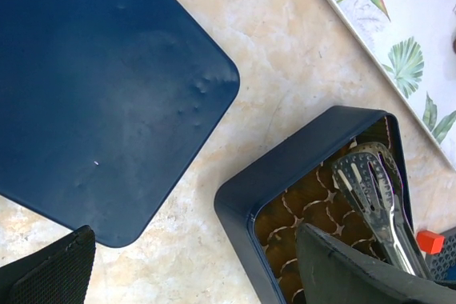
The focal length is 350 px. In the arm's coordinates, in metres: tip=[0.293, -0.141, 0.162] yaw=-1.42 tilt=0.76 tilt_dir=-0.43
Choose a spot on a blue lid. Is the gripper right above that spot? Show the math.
Blue lid: pixel (66, 94)
Where the gripper would land: (113, 172)
Error right in the image ≈ -0.029 m
Error up in the image ≈ 0.059 m
Image right, in the arm's axes = (cos(yaw), sin(yaw)) = (cos(-1.42), sin(-1.42)) = (0.150, -0.989)
Image up, in the arm's axes = (-sin(yaw), cos(yaw)) = (0.989, 0.150)
Move = error right × image right + error up × image up = -0.029 × (0.150, -0.989) + 0.059 × (0.989, 0.150) = (0.054, 0.038) m
Target = tip + move = (0.293, -0.141) + (0.054, 0.038) = (0.347, -0.103) m
Distance to move = √(0.054² + 0.038²) = 0.066 m
Lined up (within 0.02 m)? 0.066 ≥ 0.02, so no
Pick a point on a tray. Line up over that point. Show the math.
Tray: pixel (405, 28)
Where the gripper would land: (113, 172)
Error right in the image ≈ 0.321 m
Error up in the image ≈ 0.129 m
Image right, in the arm's axes = (cos(yaw), sin(yaw)) = (cos(-1.42), sin(-1.42)) = (0.150, -0.989)
Image up, in the arm's axes = (-sin(yaw), cos(yaw)) = (0.989, 0.150)
Move = error right × image right + error up × image up = 0.321 × (0.150, -0.989) + 0.129 × (0.989, 0.150) = (0.176, -0.298) m
Target = tip + move = (0.293, -0.141) + (0.176, -0.298) = (0.469, -0.439) m
Distance to move = √(0.176² + (-0.298)²) = 0.346 m
Already lined up (within 0.02 m)? 0.346 ≥ 0.02, so no
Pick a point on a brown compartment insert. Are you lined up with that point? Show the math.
Brown compartment insert: pixel (310, 203)
Where the gripper would land: (113, 172)
Error right in the image ≈ 0.175 m
Error up in the image ≈ -0.040 m
Image right, in the arm's axes = (cos(yaw), sin(yaw)) = (cos(-1.42), sin(-1.42)) = (0.150, -0.989)
Image up, in the arm's axes = (-sin(yaw), cos(yaw)) = (0.989, 0.150)
Move = error right × image right + error up × image up = 0.175 × (0.150, -0.989) + (-0.040) × (0.989, 0.150) = (-0.013, -0.179) m
Target = tip + move = (0.293, -0.141) + (-0.013, -0.179) = (0.280, -0.320) m
Distance to move = √((-0.013)² + (-0.179)²) = 0.179 m
Lined up (within 0.02 m)? 0.179 ≥ 0.02, so no
